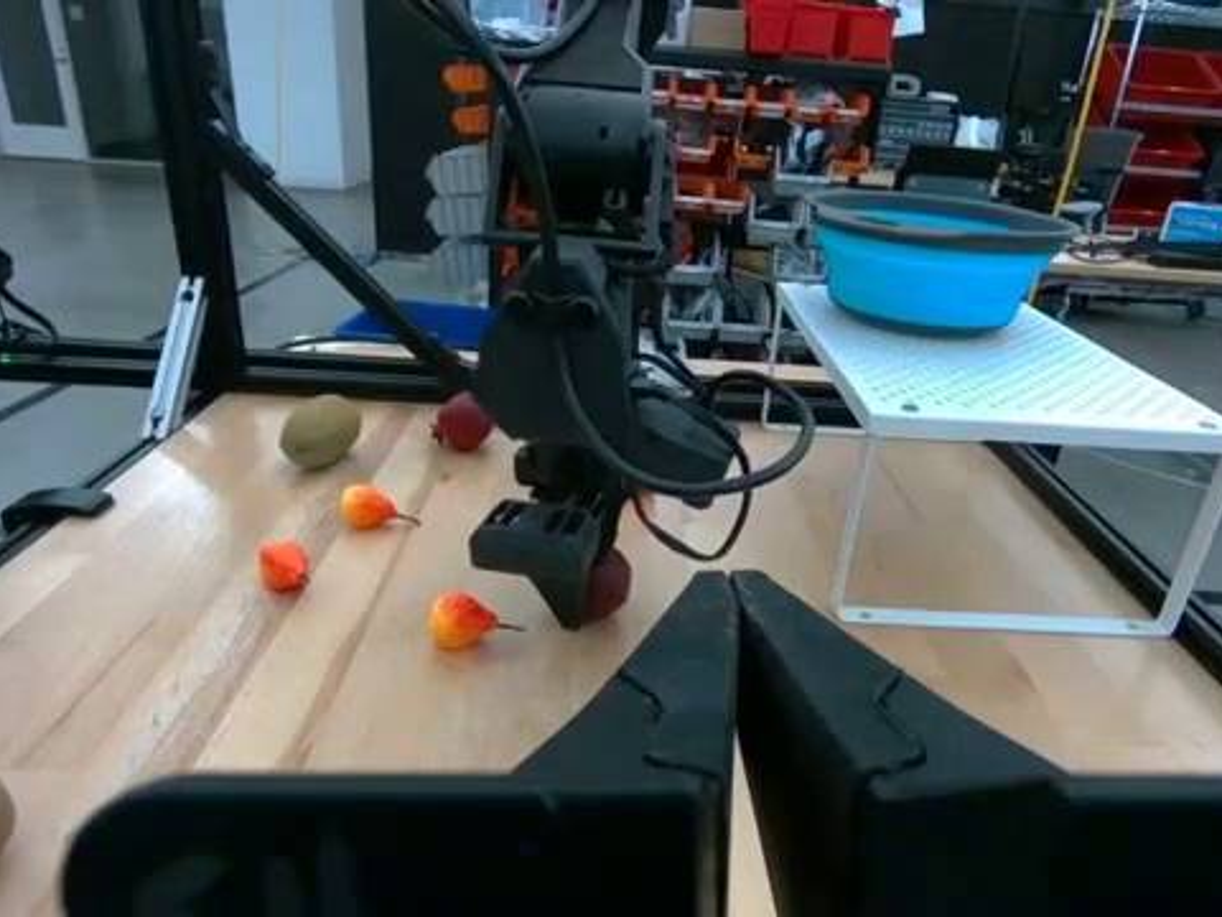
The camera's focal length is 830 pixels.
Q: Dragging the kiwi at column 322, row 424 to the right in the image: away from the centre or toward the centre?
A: Toward the centre.
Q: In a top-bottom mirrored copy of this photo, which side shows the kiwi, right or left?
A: Left.
